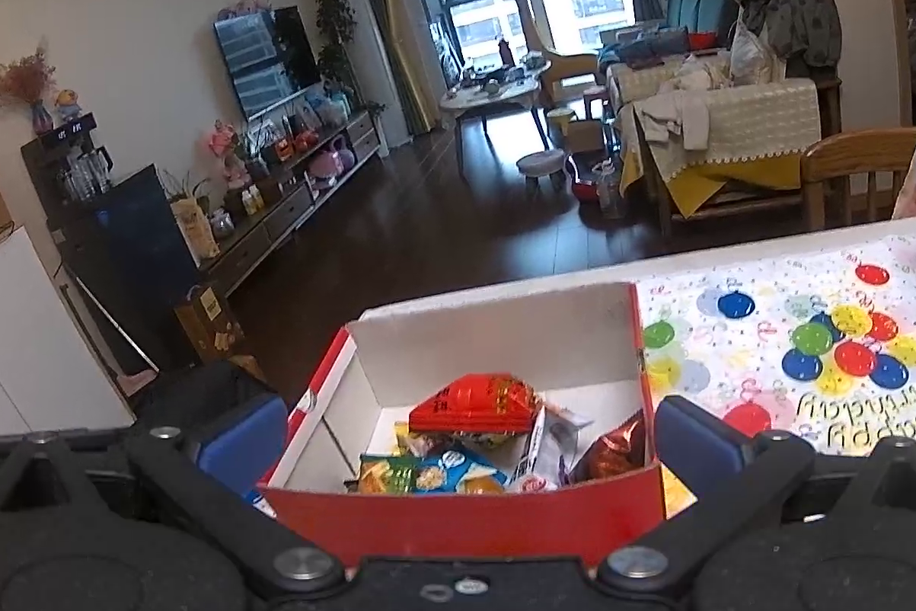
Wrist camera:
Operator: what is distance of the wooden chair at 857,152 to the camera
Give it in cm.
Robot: ~80.2 centimetres
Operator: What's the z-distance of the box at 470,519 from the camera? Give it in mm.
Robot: ~322 millimetres
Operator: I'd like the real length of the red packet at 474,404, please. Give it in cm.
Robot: ~9.8 centimetres
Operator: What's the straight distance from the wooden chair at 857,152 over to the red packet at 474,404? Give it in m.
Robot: ~0.810 metres
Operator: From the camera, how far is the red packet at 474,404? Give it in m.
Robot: ~0.443 metres
